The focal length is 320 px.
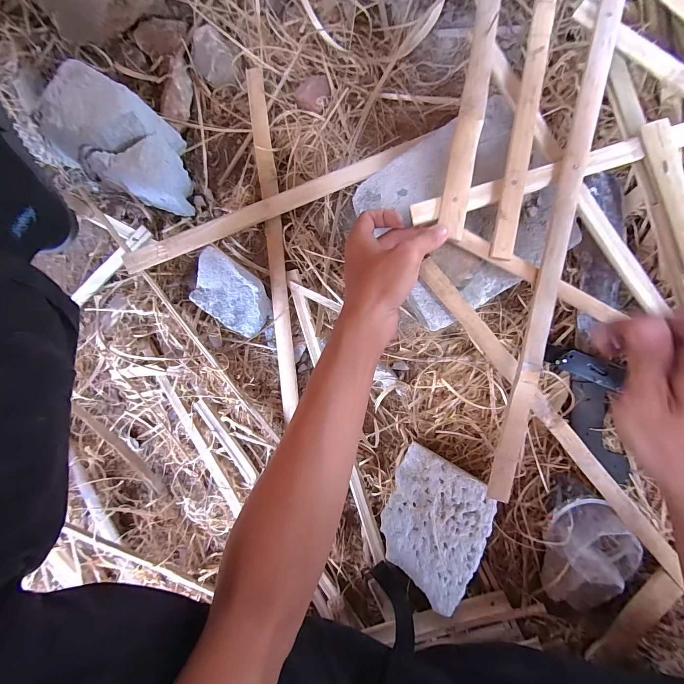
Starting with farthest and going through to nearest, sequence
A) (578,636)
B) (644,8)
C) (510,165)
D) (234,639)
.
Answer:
(578,636), (644,8), (510,165), (234,639)

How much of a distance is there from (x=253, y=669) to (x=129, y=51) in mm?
700

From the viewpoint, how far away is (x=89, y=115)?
0.395 meters

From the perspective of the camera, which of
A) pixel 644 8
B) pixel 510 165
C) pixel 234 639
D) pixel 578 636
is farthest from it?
pixel 578 636

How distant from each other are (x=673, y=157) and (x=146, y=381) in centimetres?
67.4

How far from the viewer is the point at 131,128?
16.03 inches

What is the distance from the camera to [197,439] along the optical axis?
46.2 centimetres

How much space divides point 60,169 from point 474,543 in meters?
0.772

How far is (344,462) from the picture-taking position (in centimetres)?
27.6

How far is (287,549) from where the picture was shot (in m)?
0.243

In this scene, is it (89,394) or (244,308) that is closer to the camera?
(244,308)

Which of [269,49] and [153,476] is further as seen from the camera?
[153,476]

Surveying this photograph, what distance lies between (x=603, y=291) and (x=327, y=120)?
0.419m

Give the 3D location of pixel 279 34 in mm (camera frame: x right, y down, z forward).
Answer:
(-84, -410, 427)

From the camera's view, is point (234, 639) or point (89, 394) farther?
point (89, 394)

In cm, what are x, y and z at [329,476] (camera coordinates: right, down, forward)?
(-1.0, 11.2, 26.5)

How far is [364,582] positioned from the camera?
46.4cm

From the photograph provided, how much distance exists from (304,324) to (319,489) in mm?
244

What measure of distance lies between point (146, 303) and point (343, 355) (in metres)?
0.336

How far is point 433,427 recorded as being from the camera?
1.498 feet

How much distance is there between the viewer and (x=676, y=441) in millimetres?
215

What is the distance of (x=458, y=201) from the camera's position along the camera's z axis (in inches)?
12.34

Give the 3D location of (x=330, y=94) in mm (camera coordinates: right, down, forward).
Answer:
(-15, -334, 432)
